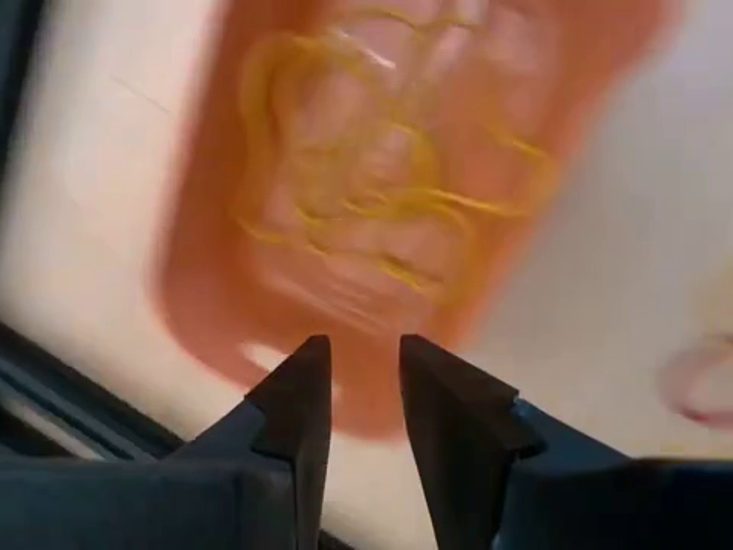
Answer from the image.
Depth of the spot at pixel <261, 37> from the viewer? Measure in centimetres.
15.7 cm.
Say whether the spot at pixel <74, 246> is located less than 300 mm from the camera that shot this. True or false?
True.
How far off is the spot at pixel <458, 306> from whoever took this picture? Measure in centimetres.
19.8 cm.
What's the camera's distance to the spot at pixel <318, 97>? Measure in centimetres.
18.1 cm.
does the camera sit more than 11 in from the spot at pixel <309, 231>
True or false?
False.
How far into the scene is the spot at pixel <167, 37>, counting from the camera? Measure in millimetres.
186 mm.
